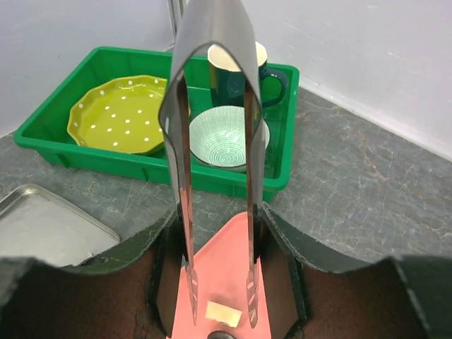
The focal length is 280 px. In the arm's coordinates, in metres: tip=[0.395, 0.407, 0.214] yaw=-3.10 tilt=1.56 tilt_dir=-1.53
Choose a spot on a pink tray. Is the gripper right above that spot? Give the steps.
Pink tray: at (222, 260)
Going straight down, the gripper lands at: (222, 302)
Error right in the image ≈ 0.000 m
Error up in the image ≈ 0.045 m
Image right, in the arm's axes = (cos(yaw), sin(yaw)) = (cos(-3.10), sin(-3.10)) = (-0.999, -0.042)
Image up, in the arm's axes = (-sin(yaw), cos(yaw)) = (0.042, -0.999)
Move = error right * image right + error up * image up = 0.000 * (-0.999, -0.042) + 0.045 * (0.042, -0.999) = (0.002, -0.045) m
New position = tip + move = (0.395, 0.407) + (0.002, -0.045) = (0.397, 0.362) m
Length of the move = sqrt(0.002^2 + (-0.045)^2) = 0.045 m
Lined up (within 0.02 m)? 0.045 >= 0.02, so no
